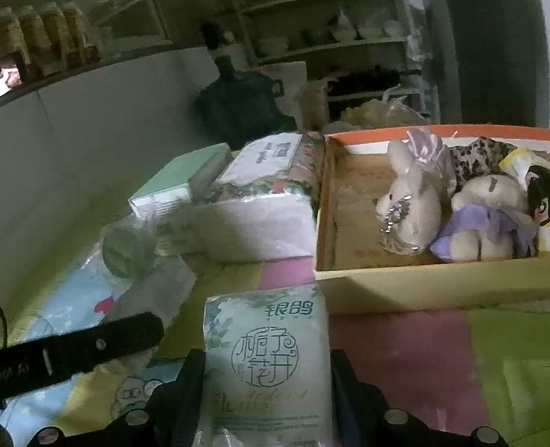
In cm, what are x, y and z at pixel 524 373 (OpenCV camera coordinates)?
(12.2, 6.5, 10.2)

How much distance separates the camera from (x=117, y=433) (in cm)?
6.0

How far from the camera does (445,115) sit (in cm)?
180.5

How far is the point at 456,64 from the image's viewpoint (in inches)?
55.26

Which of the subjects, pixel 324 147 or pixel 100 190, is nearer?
pixel 324 147

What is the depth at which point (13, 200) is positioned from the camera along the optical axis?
0.352 m

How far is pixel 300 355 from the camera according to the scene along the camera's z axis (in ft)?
0.337

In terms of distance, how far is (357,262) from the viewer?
19.8 cm

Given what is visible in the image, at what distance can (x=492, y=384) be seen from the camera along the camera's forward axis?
0.105 m

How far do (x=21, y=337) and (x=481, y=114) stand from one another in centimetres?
214.2

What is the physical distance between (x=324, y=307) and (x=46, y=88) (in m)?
0.604

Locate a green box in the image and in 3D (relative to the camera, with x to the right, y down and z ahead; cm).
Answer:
(180, 180), at (-7.4, -3.6, 23.9)

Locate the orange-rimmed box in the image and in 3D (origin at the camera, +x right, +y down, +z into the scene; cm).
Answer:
(480, 284), at (10.6, 2.7, 13.4)

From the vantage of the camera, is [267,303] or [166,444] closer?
[166,444]

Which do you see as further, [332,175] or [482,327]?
[332,175]

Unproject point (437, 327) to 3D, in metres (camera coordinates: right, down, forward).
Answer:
(0.085, 0.051, 0.140)

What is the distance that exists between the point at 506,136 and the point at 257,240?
1.024 ft

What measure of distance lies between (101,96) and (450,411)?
2.457ft

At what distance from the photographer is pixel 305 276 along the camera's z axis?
205 mm
